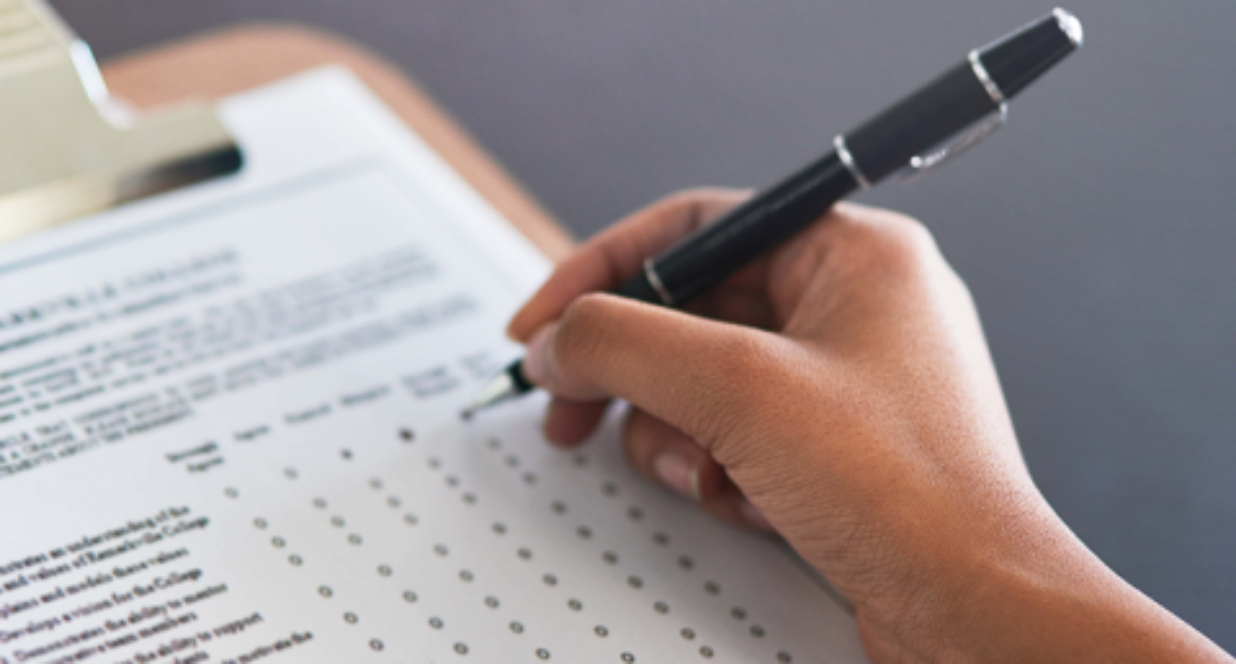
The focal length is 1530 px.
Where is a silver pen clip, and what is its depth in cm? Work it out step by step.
Position in the image: (954, 145)
Edges: (902, 178), (1008, 111)
Span in the image = √((1008 − 902)² + (178 − 111)²) = 125 px
Physical span ≈ 2.5 cm
Depth = focal length × physical span / span in the image = 1530 × 2.5 / 125 = 30.6 cm
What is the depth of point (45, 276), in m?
0.321
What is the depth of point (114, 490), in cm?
28.5
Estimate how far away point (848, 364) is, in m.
0.284
